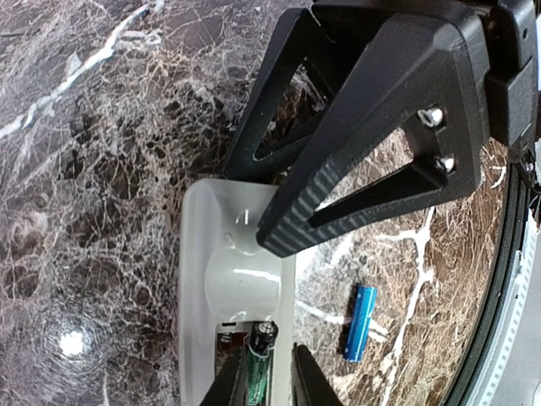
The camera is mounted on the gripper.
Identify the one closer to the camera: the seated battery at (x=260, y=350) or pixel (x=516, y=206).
seated battery at (x=260, y=350)
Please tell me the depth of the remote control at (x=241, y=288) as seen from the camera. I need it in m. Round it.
0.10
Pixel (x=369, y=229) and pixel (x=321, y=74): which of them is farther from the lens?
pixel (x=369, y=229)
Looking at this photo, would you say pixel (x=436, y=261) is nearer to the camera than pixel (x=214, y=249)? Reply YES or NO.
NO
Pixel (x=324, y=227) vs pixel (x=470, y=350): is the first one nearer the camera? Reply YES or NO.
YES
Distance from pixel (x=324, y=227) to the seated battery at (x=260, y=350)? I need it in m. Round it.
0.05
